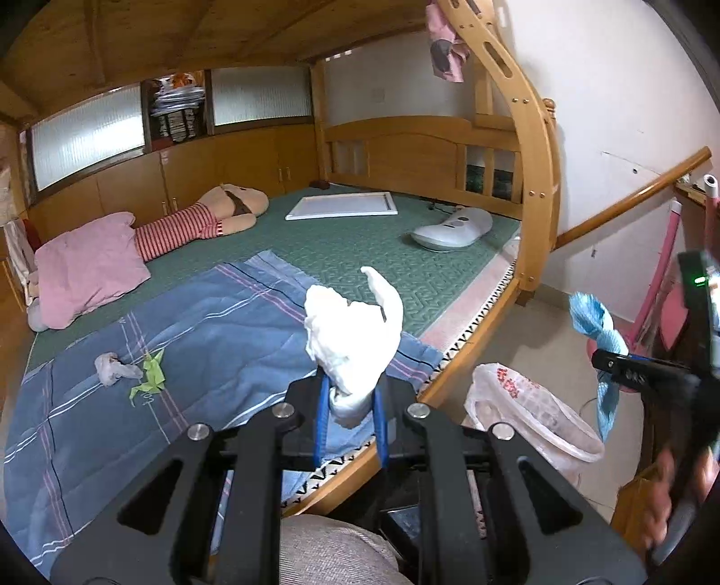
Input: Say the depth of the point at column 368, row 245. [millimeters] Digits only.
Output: 893
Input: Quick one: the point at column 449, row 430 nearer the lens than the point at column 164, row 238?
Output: Yes
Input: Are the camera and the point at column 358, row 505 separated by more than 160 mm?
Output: Yes
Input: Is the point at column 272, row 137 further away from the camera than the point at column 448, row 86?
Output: Yes
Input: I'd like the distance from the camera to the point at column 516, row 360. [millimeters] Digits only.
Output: 866
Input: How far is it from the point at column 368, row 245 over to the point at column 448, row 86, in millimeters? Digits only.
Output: 975
